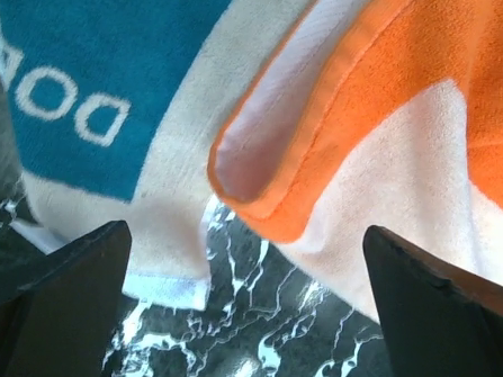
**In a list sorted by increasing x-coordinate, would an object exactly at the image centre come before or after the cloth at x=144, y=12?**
After.

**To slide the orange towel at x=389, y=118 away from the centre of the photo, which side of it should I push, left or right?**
Left.

